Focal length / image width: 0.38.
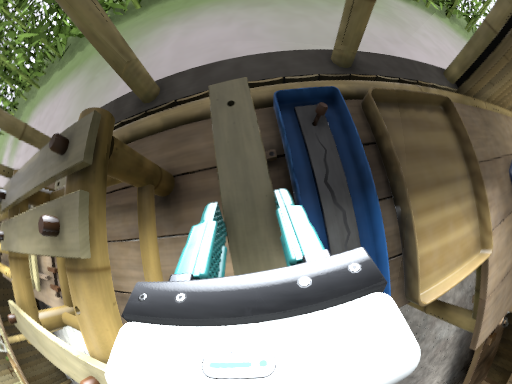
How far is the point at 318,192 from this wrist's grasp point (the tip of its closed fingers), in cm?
12.6

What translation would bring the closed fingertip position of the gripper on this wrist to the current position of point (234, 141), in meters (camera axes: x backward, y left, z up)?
(-0.017, 0.014, 0.061)

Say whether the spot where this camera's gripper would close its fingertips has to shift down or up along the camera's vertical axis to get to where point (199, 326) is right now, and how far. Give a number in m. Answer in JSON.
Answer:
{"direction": "down", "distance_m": 0.027}

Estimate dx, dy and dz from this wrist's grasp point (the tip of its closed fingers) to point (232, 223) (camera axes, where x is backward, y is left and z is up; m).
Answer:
(-0.002, 0.014, -0.010)

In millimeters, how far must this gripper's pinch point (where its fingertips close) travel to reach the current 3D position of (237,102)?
110

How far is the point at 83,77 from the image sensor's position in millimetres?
1587

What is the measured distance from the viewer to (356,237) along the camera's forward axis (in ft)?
0.736

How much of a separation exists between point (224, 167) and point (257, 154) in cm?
3.1

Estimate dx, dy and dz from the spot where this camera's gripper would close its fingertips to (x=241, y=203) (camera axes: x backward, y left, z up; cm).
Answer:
(-0.4, 0.7, 0.6)

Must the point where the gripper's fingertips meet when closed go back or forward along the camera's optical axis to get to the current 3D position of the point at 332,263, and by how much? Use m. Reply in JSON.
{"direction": "back", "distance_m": 0.093}

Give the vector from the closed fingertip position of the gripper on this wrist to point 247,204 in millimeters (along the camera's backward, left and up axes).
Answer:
(-4, 2, 5)

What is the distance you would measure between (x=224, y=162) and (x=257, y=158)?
0.029m

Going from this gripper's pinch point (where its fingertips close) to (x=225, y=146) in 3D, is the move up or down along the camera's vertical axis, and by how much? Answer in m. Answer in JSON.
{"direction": "up", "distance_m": 0.056}

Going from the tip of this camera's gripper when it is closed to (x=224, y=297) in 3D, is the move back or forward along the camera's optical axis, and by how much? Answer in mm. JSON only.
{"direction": "back", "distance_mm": 97}

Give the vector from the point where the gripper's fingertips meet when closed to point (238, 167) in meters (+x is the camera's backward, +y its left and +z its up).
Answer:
(-0.011, 0.010, 0.036)

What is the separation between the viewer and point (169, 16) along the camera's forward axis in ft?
5.400

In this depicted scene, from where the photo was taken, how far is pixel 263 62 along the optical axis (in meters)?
0.308

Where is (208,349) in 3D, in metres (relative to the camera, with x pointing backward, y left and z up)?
(-0.039, 0.013, -0.042)

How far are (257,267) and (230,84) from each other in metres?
0.184

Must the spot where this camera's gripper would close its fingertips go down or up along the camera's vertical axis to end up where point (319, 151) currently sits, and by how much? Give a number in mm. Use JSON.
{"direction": "up", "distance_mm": 71}
